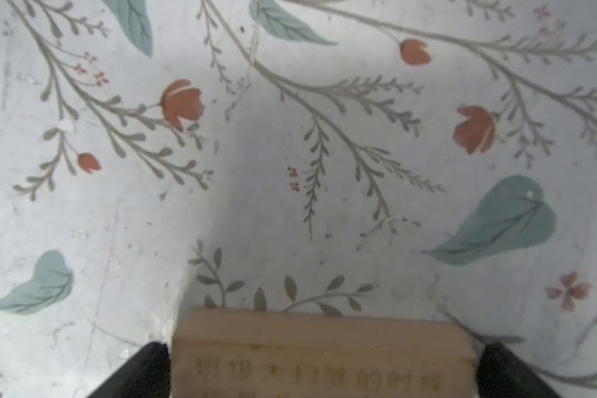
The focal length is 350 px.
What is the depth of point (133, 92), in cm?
9.3
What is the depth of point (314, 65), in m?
0.090
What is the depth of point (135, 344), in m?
0.102
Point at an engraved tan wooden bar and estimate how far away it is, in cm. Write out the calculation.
Position in the image: (269, 374)
Opposite edges: (172, 367), (474, 388)
Size in pixels = sqrt((474 - 172)**2 + (388 - 367)**2) = 303 px
True size ~ 7.4 cm
Distance from the camera = focal length * true size / size in pixels = 350 * 7.4 / 303 = 8.5 cm
